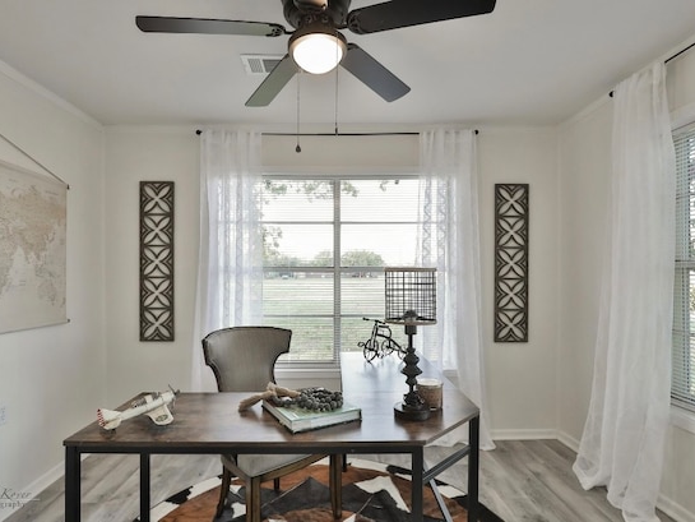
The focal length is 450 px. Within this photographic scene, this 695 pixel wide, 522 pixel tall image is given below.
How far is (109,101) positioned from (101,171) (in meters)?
0.71

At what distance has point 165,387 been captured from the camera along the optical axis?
3682 millimetres

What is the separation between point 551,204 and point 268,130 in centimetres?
241

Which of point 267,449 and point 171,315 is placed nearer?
point 267,449

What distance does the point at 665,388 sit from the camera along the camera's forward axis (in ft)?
7.98

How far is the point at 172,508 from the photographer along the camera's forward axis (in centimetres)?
255

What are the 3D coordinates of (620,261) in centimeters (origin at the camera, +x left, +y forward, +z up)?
(-163, 274, 0)

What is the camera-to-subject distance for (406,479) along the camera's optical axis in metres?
2.93

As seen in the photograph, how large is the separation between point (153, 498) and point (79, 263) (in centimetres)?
175

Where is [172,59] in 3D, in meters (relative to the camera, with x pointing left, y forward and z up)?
(0.98, 2.54, 1.13)

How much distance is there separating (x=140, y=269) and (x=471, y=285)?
2.67 meters

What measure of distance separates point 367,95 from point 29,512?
127 inches

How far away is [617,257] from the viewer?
276 cm

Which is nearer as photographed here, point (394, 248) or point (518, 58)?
point (518, 58)

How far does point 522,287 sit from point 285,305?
6.46 feet

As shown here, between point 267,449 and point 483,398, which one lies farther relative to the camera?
point 483,398

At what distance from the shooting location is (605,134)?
10.3 ft

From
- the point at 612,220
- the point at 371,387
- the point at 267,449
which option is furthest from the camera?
the point at 612,220

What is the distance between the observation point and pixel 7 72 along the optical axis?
259 centimetres

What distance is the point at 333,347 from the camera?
151 inches

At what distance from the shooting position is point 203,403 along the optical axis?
203 centimetres

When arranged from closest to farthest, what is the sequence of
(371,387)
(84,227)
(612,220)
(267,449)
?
1. (267,449)
2. (371,387)
3. (612,220)
4. (84,227)

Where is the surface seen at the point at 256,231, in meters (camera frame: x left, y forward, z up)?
(0.72, 3.60, 0.23)
